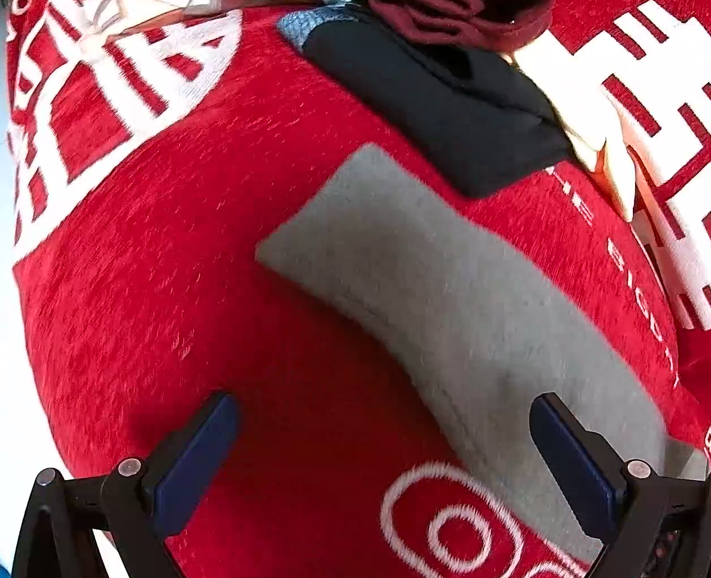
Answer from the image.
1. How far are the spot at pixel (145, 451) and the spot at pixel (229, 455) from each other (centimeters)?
approximately 2.8 centimeters
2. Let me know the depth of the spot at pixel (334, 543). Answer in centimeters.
approximately 9.0 centimeters
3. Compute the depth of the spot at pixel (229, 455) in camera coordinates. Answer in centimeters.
approximately 9.3 centimeters
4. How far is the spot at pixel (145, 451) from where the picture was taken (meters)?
approximately 0.085 meters
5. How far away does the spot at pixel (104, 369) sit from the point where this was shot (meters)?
approximately 0.089 meters
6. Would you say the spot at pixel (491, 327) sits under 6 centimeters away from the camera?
nope
